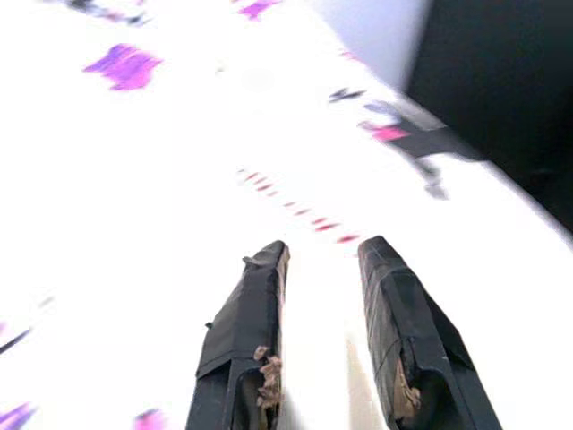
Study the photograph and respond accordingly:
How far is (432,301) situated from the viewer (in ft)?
0.246

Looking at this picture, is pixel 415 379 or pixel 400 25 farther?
pixel 400 25

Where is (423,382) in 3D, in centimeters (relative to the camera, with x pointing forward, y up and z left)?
(6.3, -3.0, -2.3)

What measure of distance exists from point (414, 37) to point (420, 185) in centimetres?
83.2

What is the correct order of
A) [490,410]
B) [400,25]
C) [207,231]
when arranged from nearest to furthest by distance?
[490,410] → [207,231] → [400,25]

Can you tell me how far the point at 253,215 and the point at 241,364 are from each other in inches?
5.36

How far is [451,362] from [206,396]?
4.3 centimetres

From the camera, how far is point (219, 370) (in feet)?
0.212

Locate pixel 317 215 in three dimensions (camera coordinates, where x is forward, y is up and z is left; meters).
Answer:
(0.198, -0.003, -0.016)

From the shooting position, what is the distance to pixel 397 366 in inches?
2.69

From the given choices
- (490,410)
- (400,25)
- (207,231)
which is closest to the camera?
(490,410)

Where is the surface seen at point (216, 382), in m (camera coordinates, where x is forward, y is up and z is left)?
(0.063, -0.030, 0.012)

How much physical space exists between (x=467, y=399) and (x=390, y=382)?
1.5 cm

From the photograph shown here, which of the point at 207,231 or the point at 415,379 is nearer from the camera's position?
the point at 415,379

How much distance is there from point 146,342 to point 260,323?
85mm

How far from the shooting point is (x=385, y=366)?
0.243 ft

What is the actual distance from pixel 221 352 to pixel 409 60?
39.29 inches

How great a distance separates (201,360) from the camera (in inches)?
2.66

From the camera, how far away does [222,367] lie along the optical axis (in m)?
0.065

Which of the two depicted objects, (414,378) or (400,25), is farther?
(400,25)

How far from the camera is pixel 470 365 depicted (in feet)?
0.210

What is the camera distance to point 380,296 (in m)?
0.079

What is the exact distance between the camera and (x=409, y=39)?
2.975 feet
